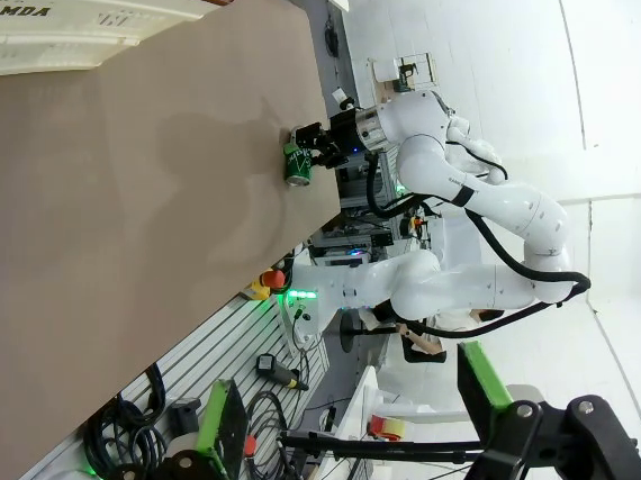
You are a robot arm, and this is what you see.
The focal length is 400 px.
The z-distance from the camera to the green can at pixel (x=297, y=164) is 821 mm.
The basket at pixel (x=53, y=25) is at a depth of 239 mm.
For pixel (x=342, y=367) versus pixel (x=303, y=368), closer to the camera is pixel (x=303, y=368).
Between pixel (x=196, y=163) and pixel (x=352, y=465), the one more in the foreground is pixel (x=196, y=163).
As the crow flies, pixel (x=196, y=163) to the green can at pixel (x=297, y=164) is 286 mm.
